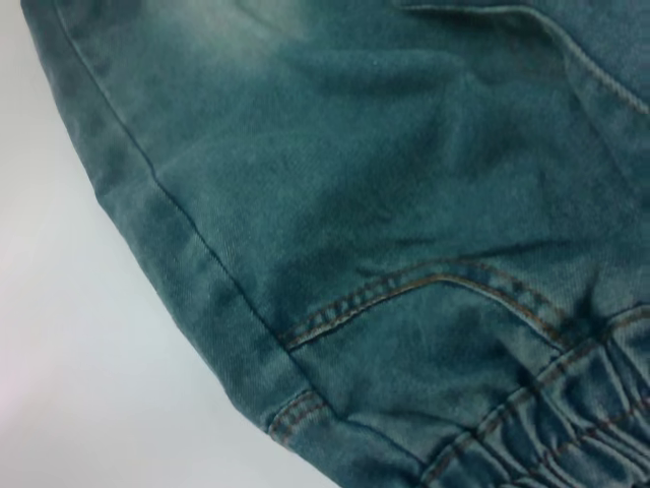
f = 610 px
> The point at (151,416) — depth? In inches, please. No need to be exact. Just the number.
10
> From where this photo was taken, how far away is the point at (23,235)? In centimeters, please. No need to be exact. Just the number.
34
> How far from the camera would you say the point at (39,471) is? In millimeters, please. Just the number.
280
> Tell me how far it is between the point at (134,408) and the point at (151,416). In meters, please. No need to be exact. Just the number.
0.01
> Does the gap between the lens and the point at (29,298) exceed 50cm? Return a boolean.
False
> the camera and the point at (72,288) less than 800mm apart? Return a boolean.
True
